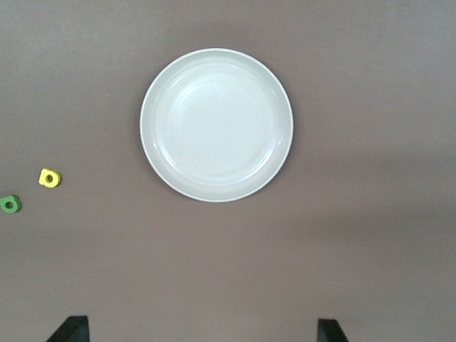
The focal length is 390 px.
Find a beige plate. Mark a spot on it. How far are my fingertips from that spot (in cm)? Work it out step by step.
Where the fingertips would meet: pixel (206, 327), depth ≈ 16.4 cm
Beige plate: pixel (215, 125), depth ≈ 52.0 cm
Ahead = object depth - fingertip depth = 52.0 - 16.4 = 35.6 cm
Right of the fingertips ≈ -1.1 cm
Down from the fingertips ≈ -14.0 cm
Total distance = sqrt(ahead^2 + right^2 + down^2) = sqrt(35.6^2 + (-1.1)^2 + (-14.0)^2) = 38.3 cm
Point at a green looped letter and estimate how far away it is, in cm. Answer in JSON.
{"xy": [7, 204], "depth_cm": 54.9}
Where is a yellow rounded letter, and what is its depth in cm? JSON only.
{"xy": [48, 179], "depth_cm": 54.2}
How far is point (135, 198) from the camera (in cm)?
55.2
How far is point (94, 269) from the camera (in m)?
0.581
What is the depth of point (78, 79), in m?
0.508
